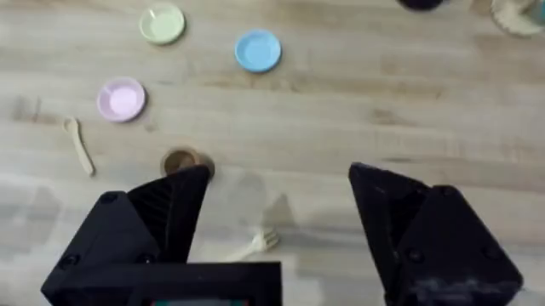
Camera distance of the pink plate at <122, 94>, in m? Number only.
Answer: 0.527
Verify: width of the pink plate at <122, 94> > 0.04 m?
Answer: Yes
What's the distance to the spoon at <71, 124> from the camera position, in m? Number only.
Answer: 0.522
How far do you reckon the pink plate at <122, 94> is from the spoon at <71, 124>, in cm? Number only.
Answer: 9.8
